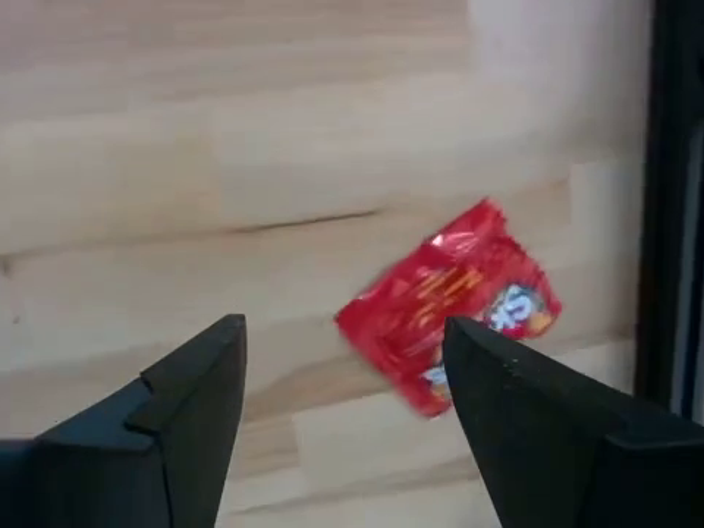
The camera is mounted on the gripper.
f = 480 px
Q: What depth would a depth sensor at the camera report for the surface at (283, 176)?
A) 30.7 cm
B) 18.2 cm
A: B
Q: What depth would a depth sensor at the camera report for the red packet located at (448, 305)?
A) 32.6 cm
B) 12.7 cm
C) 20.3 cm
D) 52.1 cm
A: C
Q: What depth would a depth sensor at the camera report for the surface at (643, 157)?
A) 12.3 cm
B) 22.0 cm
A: B
